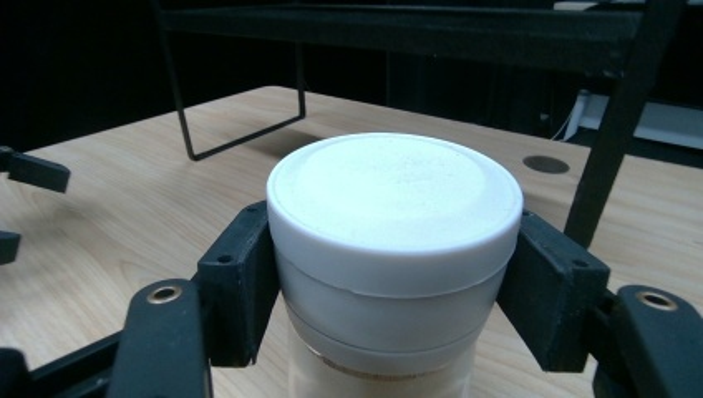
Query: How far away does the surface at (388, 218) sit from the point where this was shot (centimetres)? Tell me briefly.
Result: It's roughly 6.2 cm from the lens.
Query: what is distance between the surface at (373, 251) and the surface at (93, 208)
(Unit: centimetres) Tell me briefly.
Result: Roughly 28.9 cm in a straight line.
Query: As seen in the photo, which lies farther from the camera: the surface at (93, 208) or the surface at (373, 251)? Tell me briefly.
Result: It would be the surface at (93, 208).
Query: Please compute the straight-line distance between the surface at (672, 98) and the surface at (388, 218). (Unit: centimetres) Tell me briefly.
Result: My estimate is 175.0 cm.
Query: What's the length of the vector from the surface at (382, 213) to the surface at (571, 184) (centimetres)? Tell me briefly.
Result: Roughly 28.1 cm.
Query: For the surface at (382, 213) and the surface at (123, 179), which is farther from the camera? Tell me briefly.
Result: That would be the surface at (123, 179).
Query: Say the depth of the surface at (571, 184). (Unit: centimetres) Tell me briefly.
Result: Close to 28.6 cm.
